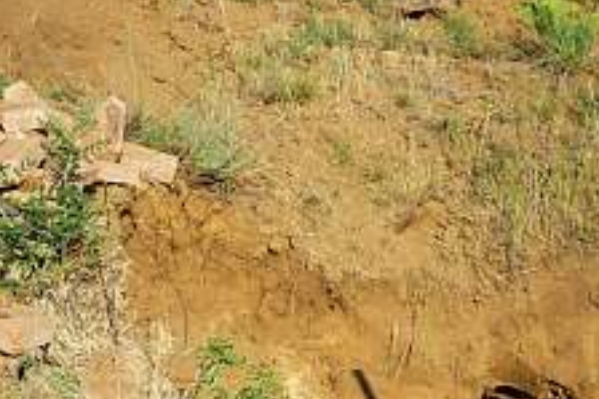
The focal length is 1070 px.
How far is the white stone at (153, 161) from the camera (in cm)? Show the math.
Opposite edges: (120, 156), (178, 174)
Actual size ≈ 32.1 cm
Size in the image = √((178 − 120)² + (174 − 156)²) = 61 px
Depth = focal length × actual size ÷ size in the image = 1070 × 32.1 ÷ 61 = 563.1 cm
